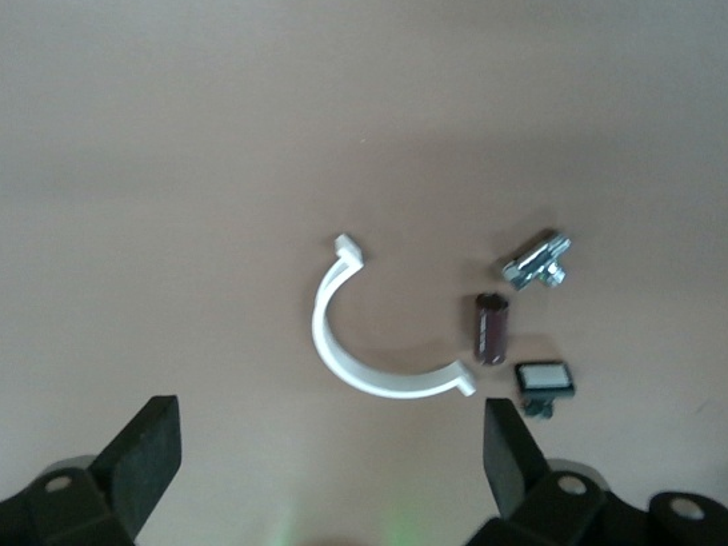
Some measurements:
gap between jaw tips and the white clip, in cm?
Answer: Around 33.0cm.
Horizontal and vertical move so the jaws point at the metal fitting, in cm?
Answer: 15.4cm right, then 1.5cm up.
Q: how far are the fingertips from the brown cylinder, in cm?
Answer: Around 31.2cm.
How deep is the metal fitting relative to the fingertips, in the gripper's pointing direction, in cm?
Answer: Around 27.0cm.
